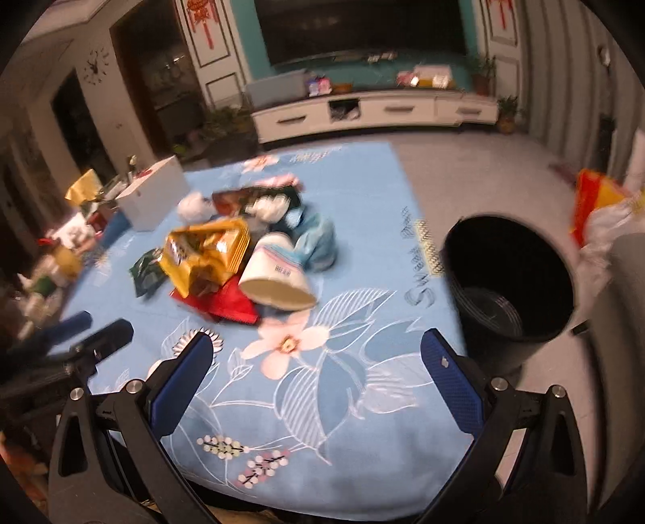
**Question:** What's the depth of point (402, 166) in this frame (meters)?
**Answer:** It's 1.4 meters away.

**Question:** Give me the range from the camera to point (374, 76). I need it in meters.
**Answer:** It's 1.6 meters away.

**Question:** Is point (313, 231) more in the foreground than point (389, 58)? Write 1 for yes and 0 for no.
**Answer:** 1

**Question:** how far away is point (298, 143) from the camera in this shot
I need it in meters.
**Answer:** 1.9 meters, roughly.

**Question:** Find the distance between point (489, 85) and the camera. I need it in meters.
**Answer:** That's 1.4 meters.

**Question:** How far off is point (233, 72) from whoever took this picture (meters)?
**Answer:** Somewhere near 1.6 meters.

